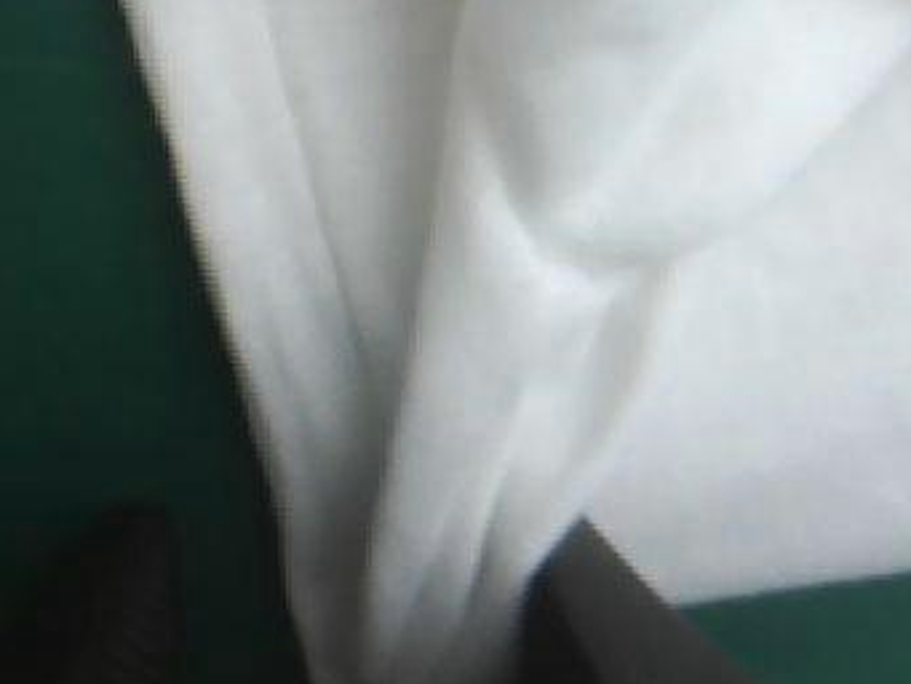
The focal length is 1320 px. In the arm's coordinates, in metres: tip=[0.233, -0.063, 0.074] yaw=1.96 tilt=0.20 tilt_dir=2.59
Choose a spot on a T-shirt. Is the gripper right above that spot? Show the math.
T-shirt: pixel (765, 204)
Going straight down, the gripper lands at: (343, 590)
Gap right in the image ≈ 0.037 m
Gap up in the image ≈ 0.035 m
Image right, in the arm's axes = (cos(yaw), sin(yaw)) = (cos(1.96), sin(1.96)) = (-0.379, 0.925)
Image up, in the arm's axes = (-sin(yaw), cos(yaw)) = (-0.925, -0.379)
Move = gap right × image right + gap up × image up = 0.037 × (-0.379, 0.925) + 0.035 × (-0.925, -0.379) = (-0.046, 0.021) m
Target = tip + move = (0.233, -0.063) + (-0.046, 0.021) = (0.187, -0.042) m
Distance to move = √((-0.046)² + 0.021²) = 0.051 m
Lined up (within 0.02 m)? 0.051 ≥ 0.02, so no
